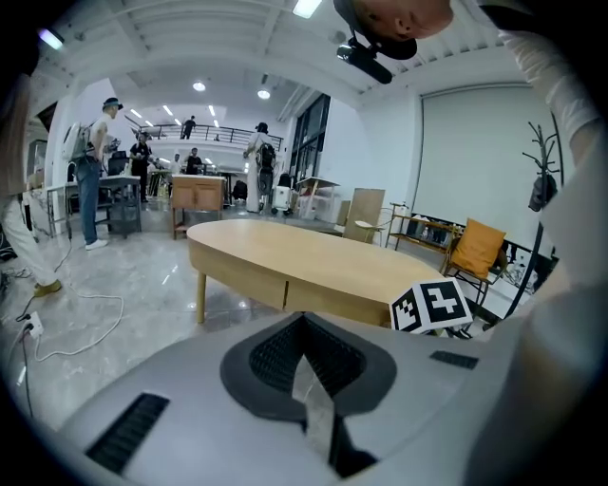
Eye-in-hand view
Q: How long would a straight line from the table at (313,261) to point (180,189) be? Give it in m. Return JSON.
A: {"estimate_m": 1.768}
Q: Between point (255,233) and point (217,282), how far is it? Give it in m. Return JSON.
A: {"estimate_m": 0.591}
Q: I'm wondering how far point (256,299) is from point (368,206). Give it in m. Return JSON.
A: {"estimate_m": 2.184}
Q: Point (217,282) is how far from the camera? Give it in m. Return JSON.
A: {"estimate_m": 0.867}
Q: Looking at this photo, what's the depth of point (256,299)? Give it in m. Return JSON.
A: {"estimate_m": 0.377}
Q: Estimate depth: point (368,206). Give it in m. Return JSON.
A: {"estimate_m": 2.089}
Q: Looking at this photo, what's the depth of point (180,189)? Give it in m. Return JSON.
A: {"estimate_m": 1.256}
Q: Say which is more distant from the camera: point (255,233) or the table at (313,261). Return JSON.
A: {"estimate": "point (255,233)"}
